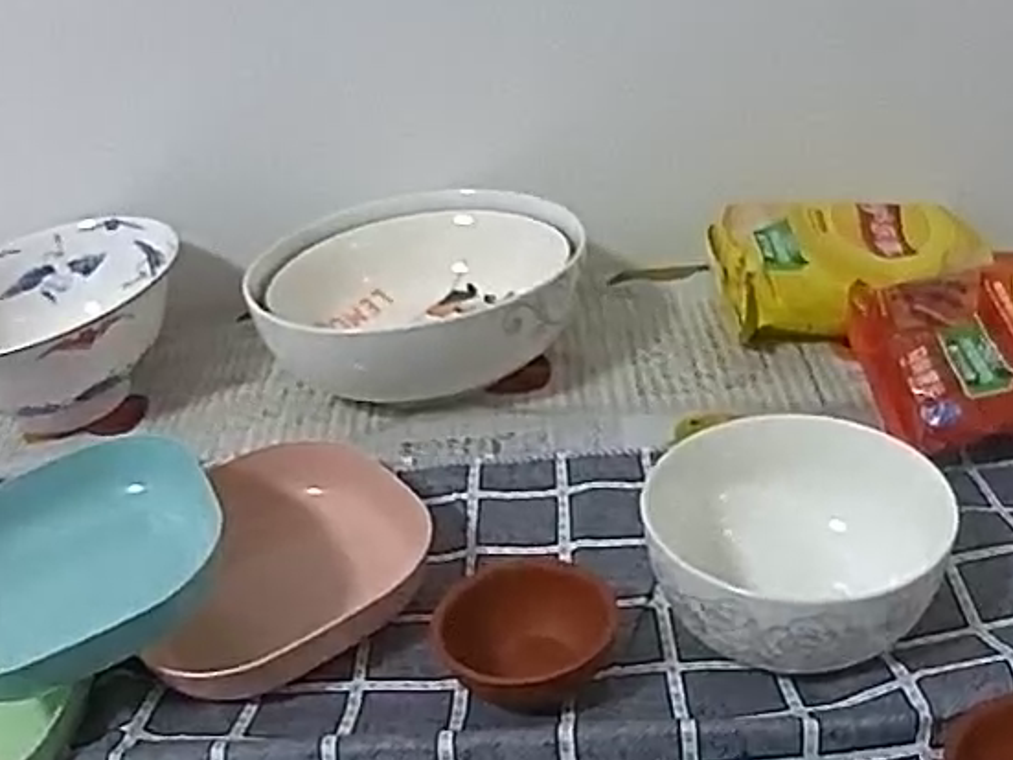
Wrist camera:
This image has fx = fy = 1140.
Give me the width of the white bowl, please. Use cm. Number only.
11.7
